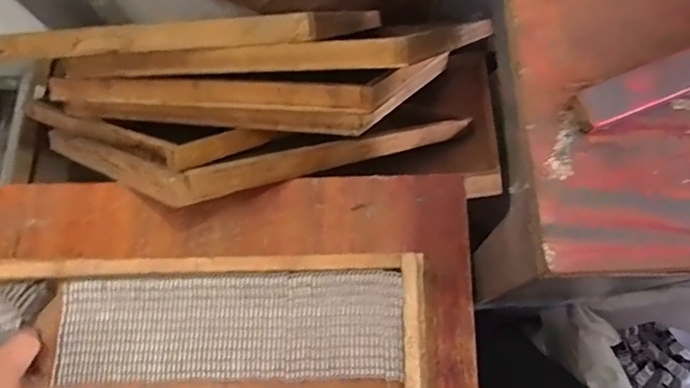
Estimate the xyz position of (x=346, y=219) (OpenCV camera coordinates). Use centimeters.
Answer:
(0.3, 2.4, 50.0)

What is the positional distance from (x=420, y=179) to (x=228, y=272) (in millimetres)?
195

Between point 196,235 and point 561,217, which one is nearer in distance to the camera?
point 561,217

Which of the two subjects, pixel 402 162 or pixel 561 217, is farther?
pixel 402 162

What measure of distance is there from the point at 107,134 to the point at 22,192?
0.368ft

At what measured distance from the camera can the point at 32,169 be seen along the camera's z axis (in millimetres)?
814

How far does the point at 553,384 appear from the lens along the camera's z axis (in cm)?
52.4

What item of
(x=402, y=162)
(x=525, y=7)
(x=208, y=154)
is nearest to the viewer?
(x=525, y=7)

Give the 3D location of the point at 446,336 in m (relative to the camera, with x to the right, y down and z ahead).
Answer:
(0.089, 0.124, 0.457)

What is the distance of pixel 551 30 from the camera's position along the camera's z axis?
0.916ft

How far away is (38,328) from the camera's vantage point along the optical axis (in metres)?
0.431

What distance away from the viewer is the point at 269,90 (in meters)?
0.531

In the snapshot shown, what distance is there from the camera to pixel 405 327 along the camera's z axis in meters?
0.382

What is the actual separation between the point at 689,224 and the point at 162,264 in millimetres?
352

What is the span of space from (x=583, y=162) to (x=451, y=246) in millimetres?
233

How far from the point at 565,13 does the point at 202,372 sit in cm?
34.1

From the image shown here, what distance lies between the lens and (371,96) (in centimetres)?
50.0

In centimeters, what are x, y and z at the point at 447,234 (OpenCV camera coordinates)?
(9.7, 3.8, 48.2)

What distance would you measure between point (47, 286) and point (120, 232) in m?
0.111

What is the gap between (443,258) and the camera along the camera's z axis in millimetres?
475

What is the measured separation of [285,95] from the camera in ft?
1.723

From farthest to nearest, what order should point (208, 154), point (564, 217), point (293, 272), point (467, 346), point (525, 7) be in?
point (208, 154)
point (467, 346)
point (293, 272)
point (525, 7)
point (564, 217)

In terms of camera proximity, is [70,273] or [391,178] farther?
[391,178]
